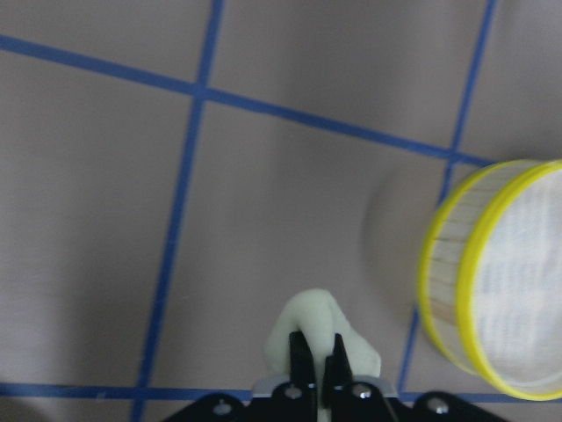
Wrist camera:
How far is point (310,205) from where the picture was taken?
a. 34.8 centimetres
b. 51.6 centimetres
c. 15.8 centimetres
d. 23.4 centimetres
a. 34.8 centimetres
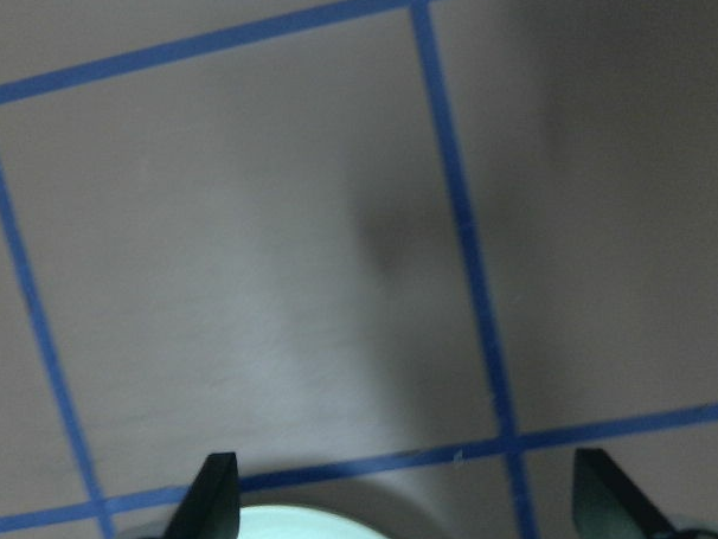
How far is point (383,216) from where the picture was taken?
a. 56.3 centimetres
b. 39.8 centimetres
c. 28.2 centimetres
c. 28.2 centimetres
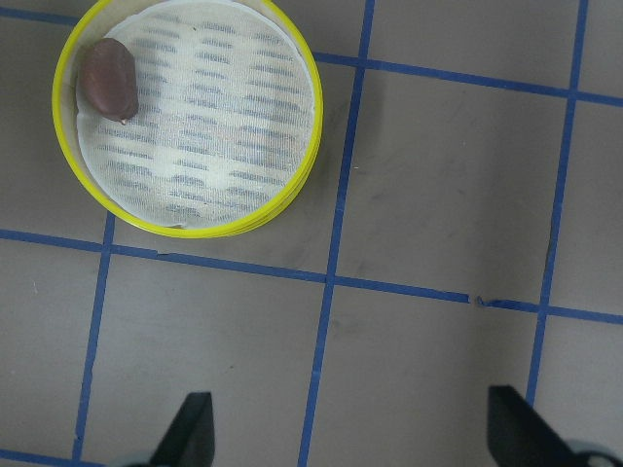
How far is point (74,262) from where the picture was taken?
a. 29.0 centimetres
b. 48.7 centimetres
b. 48.7 centimetres
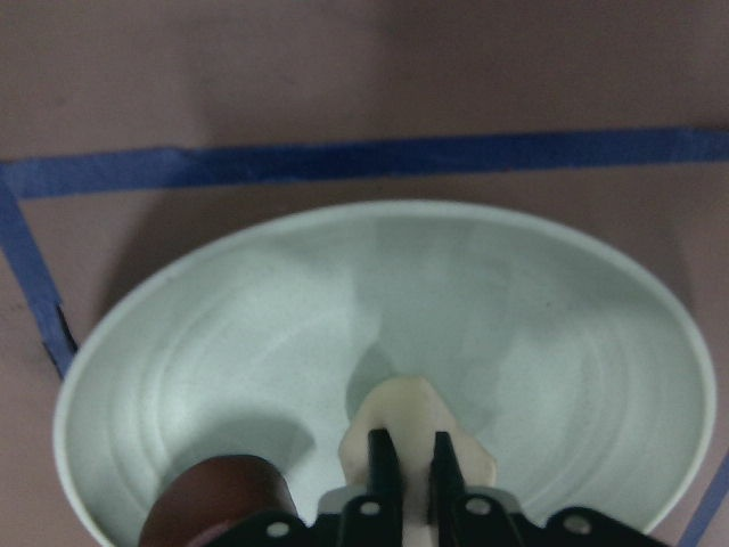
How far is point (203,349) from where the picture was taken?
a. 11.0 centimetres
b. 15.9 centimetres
b. 15.9 centimetres
